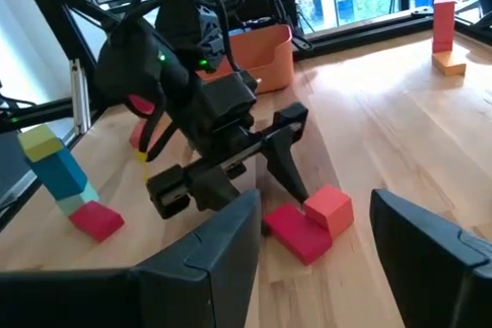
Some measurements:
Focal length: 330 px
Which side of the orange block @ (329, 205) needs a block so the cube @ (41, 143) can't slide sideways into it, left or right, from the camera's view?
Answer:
Left.
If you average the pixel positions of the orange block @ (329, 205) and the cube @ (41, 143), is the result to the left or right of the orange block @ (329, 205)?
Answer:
Left.
